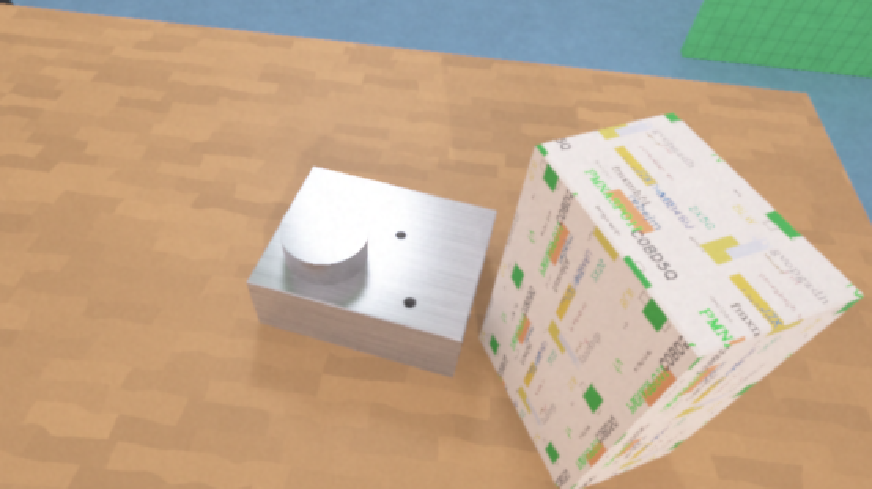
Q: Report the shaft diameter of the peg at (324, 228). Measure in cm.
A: 3.8
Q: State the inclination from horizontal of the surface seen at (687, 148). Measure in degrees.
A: 0
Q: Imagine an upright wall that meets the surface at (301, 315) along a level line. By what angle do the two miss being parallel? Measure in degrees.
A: 0
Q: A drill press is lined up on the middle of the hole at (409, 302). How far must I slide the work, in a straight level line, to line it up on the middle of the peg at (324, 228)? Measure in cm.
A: 4.6
